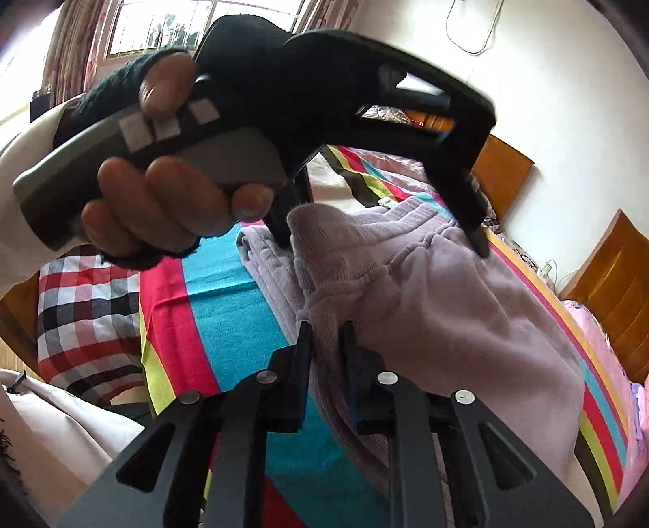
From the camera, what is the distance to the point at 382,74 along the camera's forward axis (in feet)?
0.225

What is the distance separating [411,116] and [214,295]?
1889 mm

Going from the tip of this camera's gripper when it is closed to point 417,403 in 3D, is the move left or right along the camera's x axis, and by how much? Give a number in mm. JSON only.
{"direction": "right", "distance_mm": 25}

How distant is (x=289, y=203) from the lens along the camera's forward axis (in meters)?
0.162

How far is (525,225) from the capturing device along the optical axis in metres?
1.182

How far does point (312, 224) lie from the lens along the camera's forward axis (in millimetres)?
138

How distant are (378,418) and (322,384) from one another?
0.043 m

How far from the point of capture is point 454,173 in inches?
3.56

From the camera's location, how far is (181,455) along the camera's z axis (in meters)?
0.041

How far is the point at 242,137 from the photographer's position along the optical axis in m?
0.074

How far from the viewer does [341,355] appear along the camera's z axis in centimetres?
10.0

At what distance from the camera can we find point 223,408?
0.063 metres

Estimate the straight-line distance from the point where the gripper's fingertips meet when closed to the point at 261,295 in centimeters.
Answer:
7.5

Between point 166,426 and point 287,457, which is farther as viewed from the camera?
point 287,457

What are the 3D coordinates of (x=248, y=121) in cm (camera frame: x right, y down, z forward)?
(-2.7, -5.2, 7.4)

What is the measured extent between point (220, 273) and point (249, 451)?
0.526 feet

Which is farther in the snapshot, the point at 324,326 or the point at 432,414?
the point at 324,326

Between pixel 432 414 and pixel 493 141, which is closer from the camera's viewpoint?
pixel 432 414

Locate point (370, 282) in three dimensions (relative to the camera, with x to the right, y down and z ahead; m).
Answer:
(0.025, 0.006, 0.137)

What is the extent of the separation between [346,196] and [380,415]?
0.311m

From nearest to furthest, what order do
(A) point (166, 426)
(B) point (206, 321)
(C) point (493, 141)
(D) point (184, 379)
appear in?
1. (A) point (166, 426)
2. (D) point (184, 379)
3. (B) point (206, 321)
4. (C) point (493, 141)

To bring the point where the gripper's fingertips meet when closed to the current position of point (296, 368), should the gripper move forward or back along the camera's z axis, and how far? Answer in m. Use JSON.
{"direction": "back", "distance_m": 0.044}

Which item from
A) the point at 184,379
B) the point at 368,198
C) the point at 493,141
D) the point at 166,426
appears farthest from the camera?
the point at 493,141

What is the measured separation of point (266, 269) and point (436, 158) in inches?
5.29

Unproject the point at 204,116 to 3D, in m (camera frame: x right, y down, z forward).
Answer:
(-0.042, -0.053, 0.067)

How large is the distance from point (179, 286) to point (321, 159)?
304 millimetres

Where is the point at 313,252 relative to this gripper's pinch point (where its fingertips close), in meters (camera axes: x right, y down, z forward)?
(-0.008, -0.046, 0.003)
